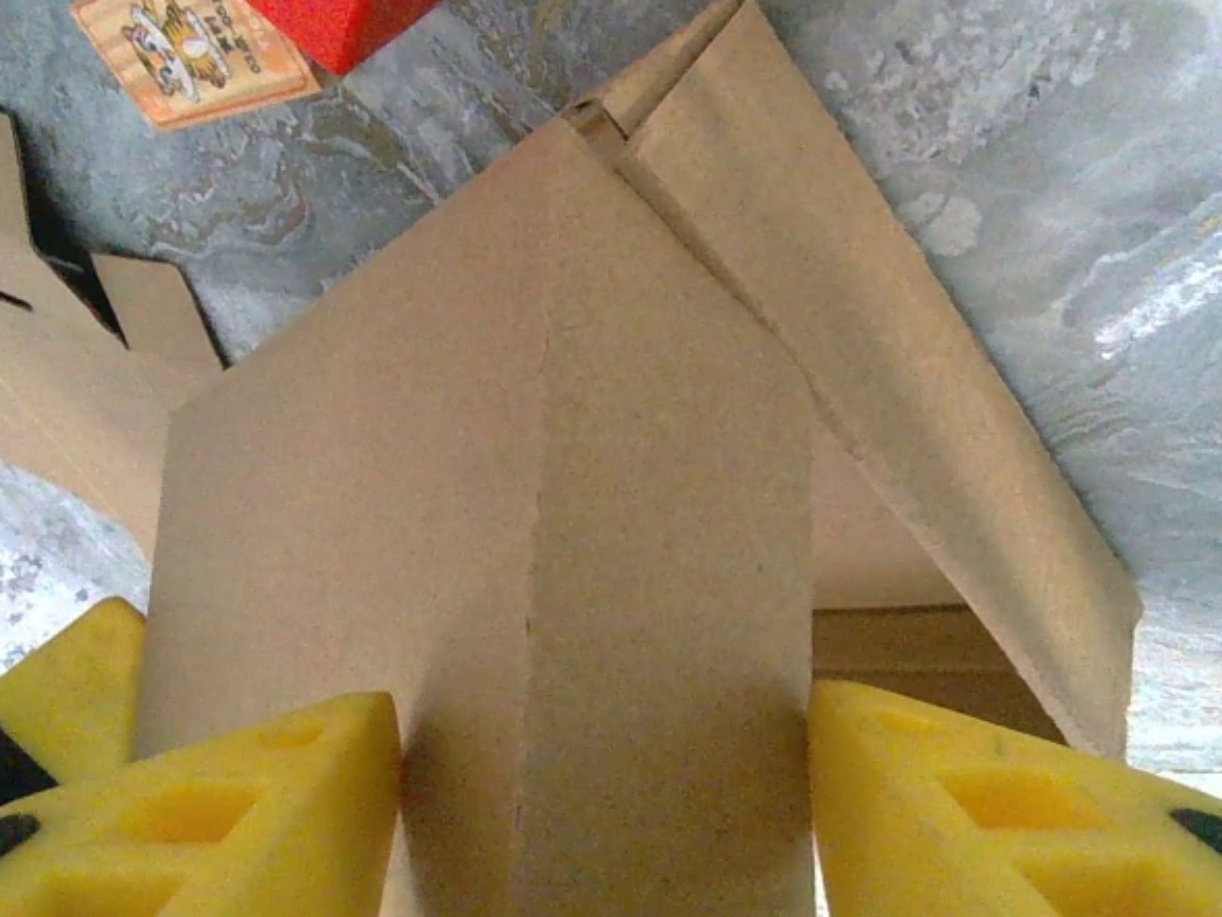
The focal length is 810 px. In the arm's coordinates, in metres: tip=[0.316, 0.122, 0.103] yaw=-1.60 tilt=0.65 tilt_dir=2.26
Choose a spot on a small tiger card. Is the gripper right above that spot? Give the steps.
Small tiger card: pixel (181, 42)
Spot straight below the gripper: (844, 282)
Gap right in the picture ≈ -0.132 m
Gap up in the picture ≈ 0.025 m
Picture right, in the arm's axes = (cos(yaw), sin(yaw)) = (cos(-1.60), sin(-1.60)) = (-0.029, -1.000)
Picture up, in the arm's axes = (-sin(yaw), cos(yaw)) = (1.000, -0.029)
Move = gap right · picture right + gap up · picture up = -0.132 · (-0.029, -1.000) + 0.025 · (1.000, -0.029) = (0.029, 0.131) m
New position = tip + move = (0.316, 0.122) + (0.029, 0.131) = (0.345, 0.253) m
Distance to move = √(0.029² + 0.131²) = 0.134 m
Lined up (within 0.02 m)? 0.134 ≥ 0.02, so no
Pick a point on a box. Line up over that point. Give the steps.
Box: pixel (657, 396)
Spot straight below the gripper: (844, 282)
Gap right in the picture ≈ -0.008 m
Gap up in the picture ≈ 0.024 m (measured parallel to the ground, though from here the point appears below the landing spot)
Picture right, in the arm's axes = (cos(yaw), sin(yaw)) = (cos(-1.60), sin(-1.60)) = (-0.029, -1.000)
Picture up, in the arm's axes = (-sin(yaw), cos(yaw)) = (1.000, -0.029)
Move = gap right · picture right + gap up · picture up = -0.008 · (-0.029, -1.000) + 0.024 · (1.000, -0.029) = (0.024, 0.007) m
New position = tip + move = (0.316, 0.122) + (0.024, 0.007) = (0.340, 0.129) m
Distance to move = √(0.024² + 0.007²) = 0.025 m
Lined up already (within 0.02 m)? 0.025 ≥ 0.02, so no
